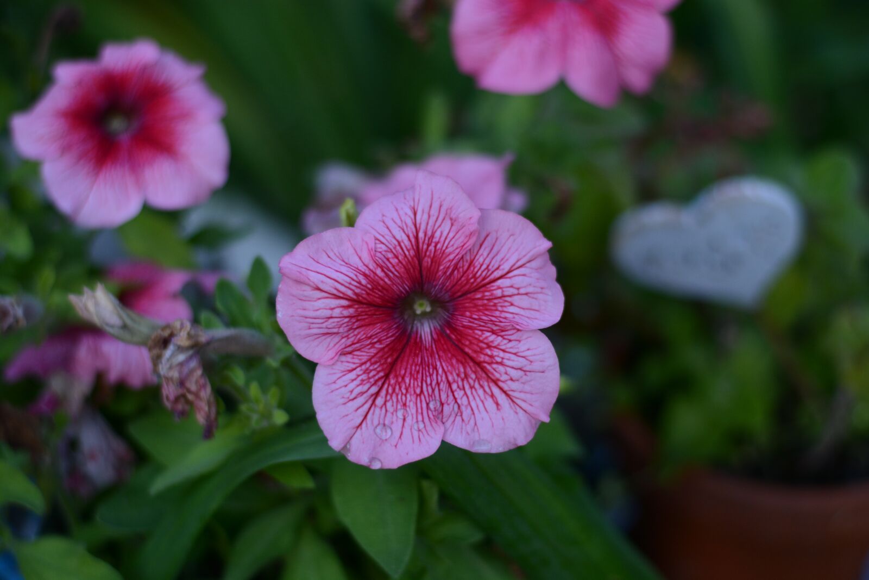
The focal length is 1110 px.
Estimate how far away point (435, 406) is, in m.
0.26
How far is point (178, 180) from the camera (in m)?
0.31
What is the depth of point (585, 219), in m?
0.45
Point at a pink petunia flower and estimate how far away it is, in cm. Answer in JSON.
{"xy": [426, 325], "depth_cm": 27.9}
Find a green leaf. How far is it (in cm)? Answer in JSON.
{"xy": [201, 458], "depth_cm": 29.0}
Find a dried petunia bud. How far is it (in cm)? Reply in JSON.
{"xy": [184, 372], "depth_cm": 26.0}
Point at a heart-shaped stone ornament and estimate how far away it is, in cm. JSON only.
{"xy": [712, 241], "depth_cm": 38.4}
